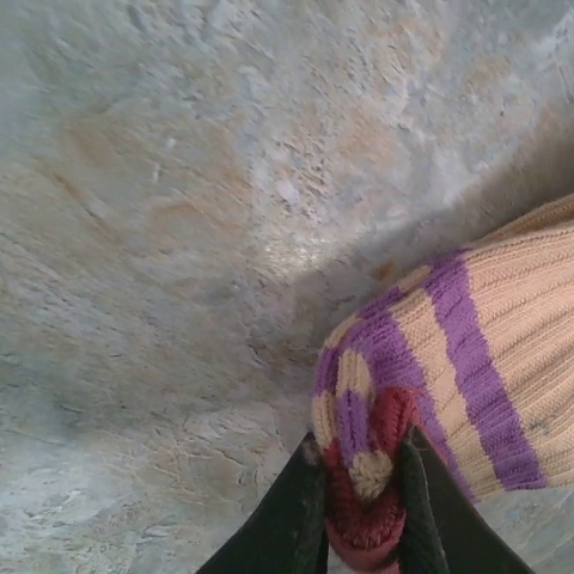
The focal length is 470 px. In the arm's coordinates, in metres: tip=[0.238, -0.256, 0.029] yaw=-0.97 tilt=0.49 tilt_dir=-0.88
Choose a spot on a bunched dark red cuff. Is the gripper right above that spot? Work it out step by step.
Bunched dark red cuff: pixel (366, 527)
Spot straight below the gripper: (363, 450)
Offset right in the image: about -0.008 m
Offset up in the image: about -0.001 m
Image right, in the arm's axes = (cos(yaw), sin(yaw)) = (cos(-0.97), sin(-0.97)) = (0.565, -0.825)
Image up, in the arm's axes = (-sin(yaw), cos(yaw)) = (0.825, 0.565)
Move = offset right * image right + offset up * image up = -0.008 * (0.565, -0.825) + (-0.001) * (0.825, 0.565) = (-0.005, 0.006) m
Goal = tip + move = (0.238, -0.256) + (-0.005, 0.006) = (0.233, -0.250) m
Length of the move = sqrt((-0.005)^2 + 0.006^2) = 0.008 m
Lined up (within 0.02 m)? 0.008 < 0.02, so yes
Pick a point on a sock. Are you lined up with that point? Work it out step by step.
Sock: pixel (550, 347)
Spot straight below the gripper: (363, 450)
Offset right in the image: about 0.065 m
Offset up in the image: about 0.000 m
Image right, in the arm's axes = (cos(yaw), sin(yaw)) = (cos(-0.97), sin(-0.97)) = (0.565, -0.825)
Image up, in the arm's axes = (-sin(yaw), cos(yaw)) = (0.825, 0.565)
Move = offset right * image right + offset up * image up = 0.065 * (0.565, -0.825) + 0.000 * (0.825, 0.565) = (0.037, -0.054) m
Goal = tip + move = (0.238, -0.256) + (0.037, -0.054) = (0.275, -0.310) m
Length of the move = sqrt(0.037^2 + (-0.054)^2) = 0.065 m
Lined up (within 0.02 m)? 0.065 >= 0.02, so no
